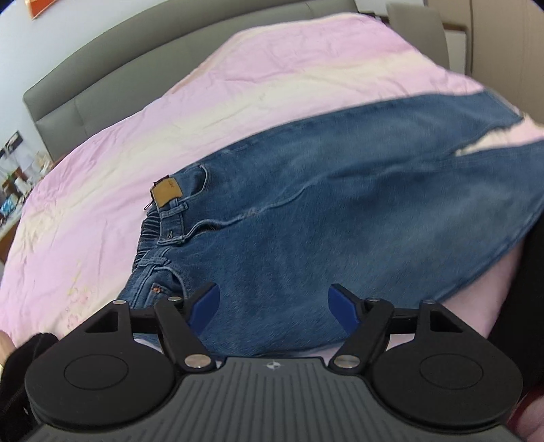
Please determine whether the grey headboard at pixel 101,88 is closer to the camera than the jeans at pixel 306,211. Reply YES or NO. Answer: NO
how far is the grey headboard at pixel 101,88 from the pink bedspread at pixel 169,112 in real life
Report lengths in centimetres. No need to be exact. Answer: 63
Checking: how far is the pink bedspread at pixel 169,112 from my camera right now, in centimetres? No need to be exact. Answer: 76
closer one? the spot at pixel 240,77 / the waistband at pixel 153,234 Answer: waistband at pixel 153,234
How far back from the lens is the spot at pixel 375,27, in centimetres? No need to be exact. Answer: 85
